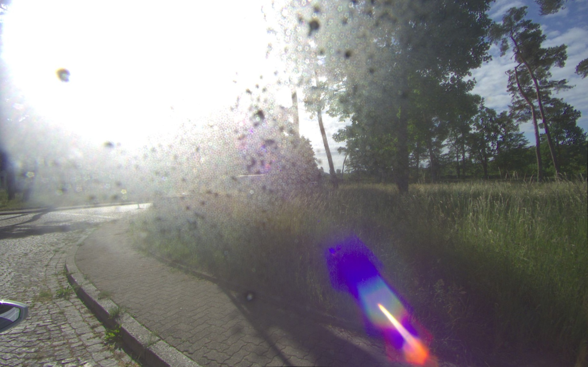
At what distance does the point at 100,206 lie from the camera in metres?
21.2

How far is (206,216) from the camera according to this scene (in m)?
6.83

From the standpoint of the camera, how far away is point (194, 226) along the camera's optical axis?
5.92 metres

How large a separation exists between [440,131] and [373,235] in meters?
42.0

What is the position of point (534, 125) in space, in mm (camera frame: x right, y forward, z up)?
(31515, 39447, 8082)

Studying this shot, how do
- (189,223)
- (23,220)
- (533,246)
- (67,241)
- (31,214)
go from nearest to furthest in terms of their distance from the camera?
(533,246)
(189,223)
(67,241)
(23,220)
(31,214)

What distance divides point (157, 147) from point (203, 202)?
4183 centimetres

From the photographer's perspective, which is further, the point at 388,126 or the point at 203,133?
the point at 388,126

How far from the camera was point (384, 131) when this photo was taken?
16172 mm

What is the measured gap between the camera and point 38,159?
60.7 metres

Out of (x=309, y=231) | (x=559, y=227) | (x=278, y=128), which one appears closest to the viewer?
(x=559, y=227)

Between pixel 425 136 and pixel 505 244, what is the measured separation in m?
15.6

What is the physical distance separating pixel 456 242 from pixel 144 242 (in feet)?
21.0

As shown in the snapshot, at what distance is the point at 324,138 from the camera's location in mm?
32829

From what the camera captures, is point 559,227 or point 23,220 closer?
point 559,227

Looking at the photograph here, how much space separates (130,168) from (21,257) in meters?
45.6

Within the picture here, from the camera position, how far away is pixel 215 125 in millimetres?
20566

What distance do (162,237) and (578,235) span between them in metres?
6.75

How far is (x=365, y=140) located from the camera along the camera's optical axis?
56.6 ft

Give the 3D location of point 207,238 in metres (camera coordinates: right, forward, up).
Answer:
(-1.67, 5.81, -0.92)

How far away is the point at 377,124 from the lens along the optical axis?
55.5 ft

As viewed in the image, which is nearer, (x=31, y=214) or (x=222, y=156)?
(x=31, y=214)

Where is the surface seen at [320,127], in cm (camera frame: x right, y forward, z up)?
(286, 3319, 653)
